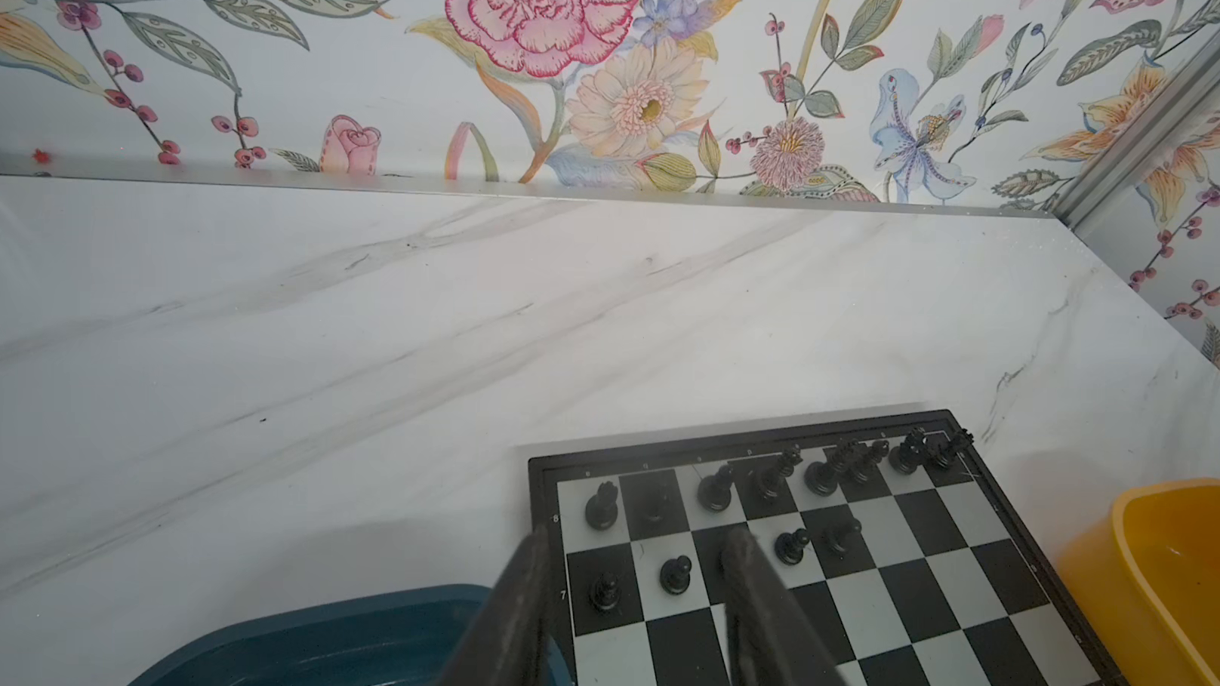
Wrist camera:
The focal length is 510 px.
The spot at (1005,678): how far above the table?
2.1 cm.
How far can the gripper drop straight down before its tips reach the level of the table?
20.9 cm.
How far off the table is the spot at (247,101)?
4.4 cm.
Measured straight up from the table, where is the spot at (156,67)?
6.5 cm.
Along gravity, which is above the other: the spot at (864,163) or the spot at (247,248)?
The spot at (864,163).
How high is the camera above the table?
30.9 cm.
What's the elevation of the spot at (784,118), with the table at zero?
7.1 cm.
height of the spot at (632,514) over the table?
2.2 cm.
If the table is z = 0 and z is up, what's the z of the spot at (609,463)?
2.1 cm.
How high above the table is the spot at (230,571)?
0.0 cm.
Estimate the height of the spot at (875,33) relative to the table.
16.4 cm.
